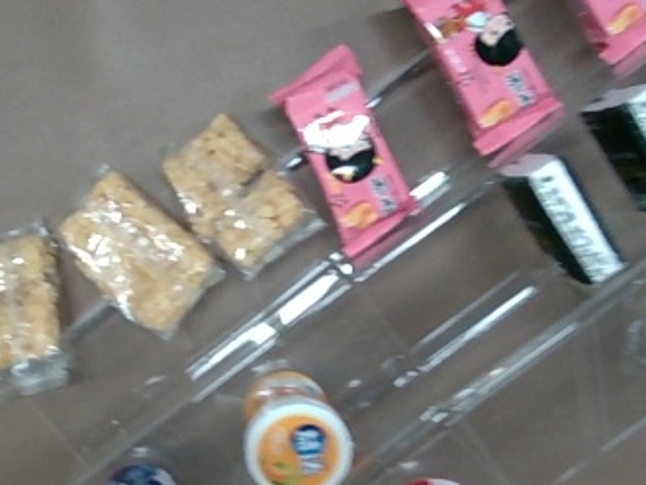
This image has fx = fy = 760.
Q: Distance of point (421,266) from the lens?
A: ~0.571 m
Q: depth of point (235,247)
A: ~0.502 m
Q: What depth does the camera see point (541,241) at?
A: ~0.462 m
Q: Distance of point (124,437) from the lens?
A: ~0.545 m
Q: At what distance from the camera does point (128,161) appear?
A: ~0.544 m
